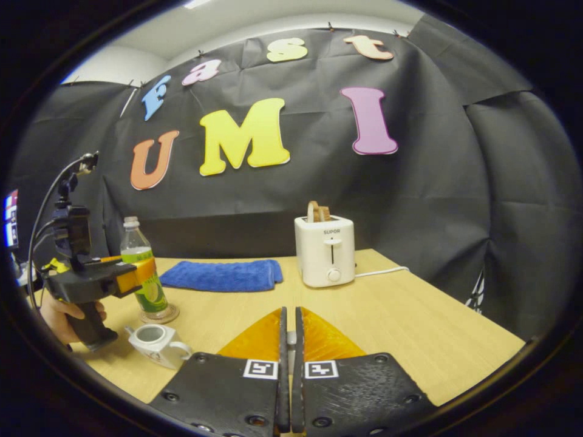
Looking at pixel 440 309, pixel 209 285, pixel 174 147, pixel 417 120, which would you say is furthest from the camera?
pixel 174 147

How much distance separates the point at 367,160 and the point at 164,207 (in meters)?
0.851

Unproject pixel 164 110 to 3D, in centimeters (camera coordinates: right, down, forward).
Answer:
(-65.6, -67.5, 75.2)

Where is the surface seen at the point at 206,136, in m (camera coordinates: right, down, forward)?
(-0.348, -0.396, 0.725)

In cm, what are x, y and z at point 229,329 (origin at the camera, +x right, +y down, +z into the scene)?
(-10.5, 21.0, 27.9)

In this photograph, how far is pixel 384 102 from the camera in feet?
1.877

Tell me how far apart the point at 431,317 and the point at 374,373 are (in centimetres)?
30.8

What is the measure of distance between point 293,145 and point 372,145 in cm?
27.4

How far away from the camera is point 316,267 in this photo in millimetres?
436

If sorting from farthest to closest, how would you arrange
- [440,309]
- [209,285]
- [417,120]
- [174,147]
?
[174,147] > [417,120] > [209,285] > [440,309]

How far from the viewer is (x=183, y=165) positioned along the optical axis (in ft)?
2.456

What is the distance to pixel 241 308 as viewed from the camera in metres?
0.360

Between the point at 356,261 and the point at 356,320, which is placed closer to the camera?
the point at 356,320

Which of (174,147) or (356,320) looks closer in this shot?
(356,320)

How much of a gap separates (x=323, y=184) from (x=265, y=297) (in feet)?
1.480

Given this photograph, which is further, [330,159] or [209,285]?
[330,159]

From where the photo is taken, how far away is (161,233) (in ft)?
2.601

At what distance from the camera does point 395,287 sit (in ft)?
1.256

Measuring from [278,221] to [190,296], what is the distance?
16.47 inches

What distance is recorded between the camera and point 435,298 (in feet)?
0.972

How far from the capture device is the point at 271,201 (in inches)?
27.75

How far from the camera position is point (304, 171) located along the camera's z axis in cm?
66.8

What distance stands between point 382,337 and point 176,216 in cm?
86.4
